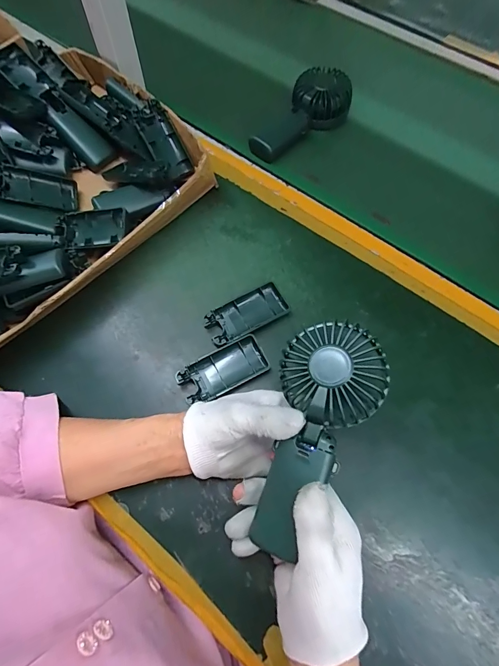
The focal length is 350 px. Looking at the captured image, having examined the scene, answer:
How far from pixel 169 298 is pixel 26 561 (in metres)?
0.273

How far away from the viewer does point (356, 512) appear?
0.331 metres

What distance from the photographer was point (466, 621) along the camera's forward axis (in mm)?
299

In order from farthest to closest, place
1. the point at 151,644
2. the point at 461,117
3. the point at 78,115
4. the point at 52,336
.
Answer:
the point at 461,117
the point at 78,115
the point at 52,336
the point at 151,644

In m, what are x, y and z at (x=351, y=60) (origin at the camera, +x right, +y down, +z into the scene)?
(0.193, -0.514, 0.665)

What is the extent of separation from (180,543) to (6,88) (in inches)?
22.48

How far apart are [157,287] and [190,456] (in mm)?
210

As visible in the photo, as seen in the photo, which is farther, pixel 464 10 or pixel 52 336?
pixel 464 10

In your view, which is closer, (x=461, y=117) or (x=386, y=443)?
(x=386, y=443)

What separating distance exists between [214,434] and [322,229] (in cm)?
29.3

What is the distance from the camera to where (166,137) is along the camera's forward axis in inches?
18.11

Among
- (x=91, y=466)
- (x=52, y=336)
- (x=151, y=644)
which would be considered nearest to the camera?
(x=151, y=644)

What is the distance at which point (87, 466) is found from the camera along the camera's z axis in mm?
302

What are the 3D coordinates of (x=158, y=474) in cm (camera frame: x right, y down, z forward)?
(-8.1, 12.7, 31.7)

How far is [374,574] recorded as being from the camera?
31.4 centimetres

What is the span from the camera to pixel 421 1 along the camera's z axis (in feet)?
2.230

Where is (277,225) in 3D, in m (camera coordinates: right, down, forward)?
(0.035, -0.139, 0.453)

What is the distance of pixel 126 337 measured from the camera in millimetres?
398

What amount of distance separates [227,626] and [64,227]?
444 millimetres

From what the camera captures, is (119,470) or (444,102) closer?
(119,470)

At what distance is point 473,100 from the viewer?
59.8 centimetres

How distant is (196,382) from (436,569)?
28.1 centimetres

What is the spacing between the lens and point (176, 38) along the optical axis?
63.3cm
